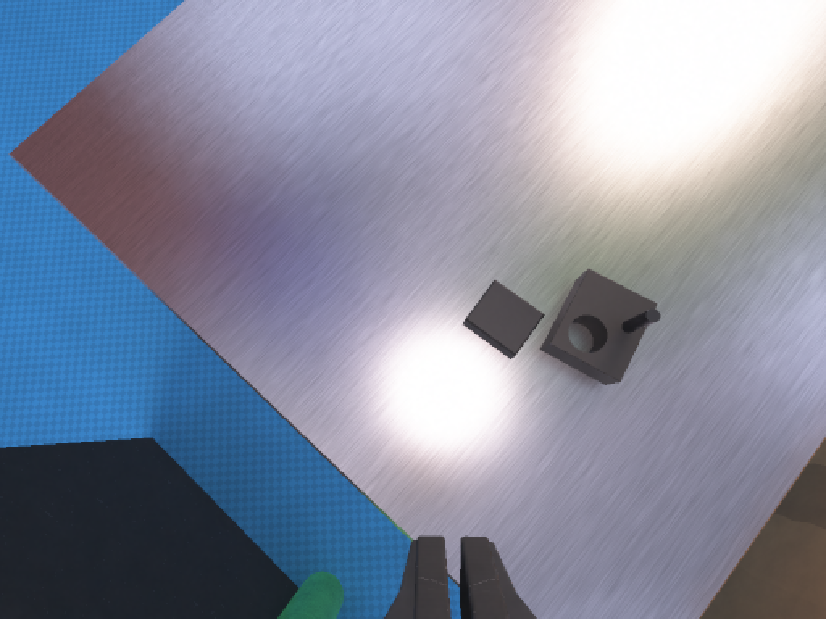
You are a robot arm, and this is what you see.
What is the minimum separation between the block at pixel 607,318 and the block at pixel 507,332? 1.1cm.
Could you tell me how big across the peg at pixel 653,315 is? 0.9cm.
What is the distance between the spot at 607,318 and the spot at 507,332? 7.0cm.
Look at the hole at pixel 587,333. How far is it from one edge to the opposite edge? 2.7cm.
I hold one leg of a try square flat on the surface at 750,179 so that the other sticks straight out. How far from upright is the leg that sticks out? 0°.
